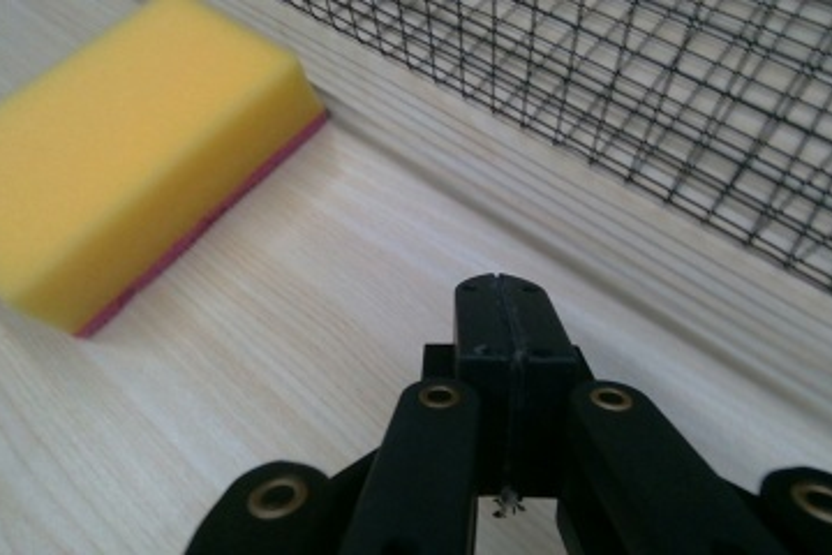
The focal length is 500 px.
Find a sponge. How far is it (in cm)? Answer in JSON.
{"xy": [116, 153], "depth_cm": 14.8}
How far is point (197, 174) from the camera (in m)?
0.153
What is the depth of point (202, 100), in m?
0.155
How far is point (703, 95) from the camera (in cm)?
17.5
